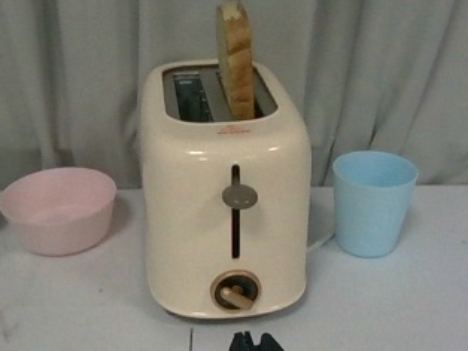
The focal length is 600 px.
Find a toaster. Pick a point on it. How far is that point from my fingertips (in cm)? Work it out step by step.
Where the fingertips would meet: at (229, 345), depth ≈ 10.0 cm
Toaster: at (225, 179), depth ≈ 41.5 cm
Ahead = object depth - fingertip depth = 41.5 - 10.0 = 31.5 cm
Right of the fingertips ≈ 2.2 cm
Down from the fingertips ≈ -4.6 cm
Total distance = sqrt(ahead^2 + right^2 + down^2) = sqrt(31.5^2 + 2.2^2 + (-4.6)^2) = 31.9 cm
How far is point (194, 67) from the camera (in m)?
0.579
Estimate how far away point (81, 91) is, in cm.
60.6
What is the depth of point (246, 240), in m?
0.439
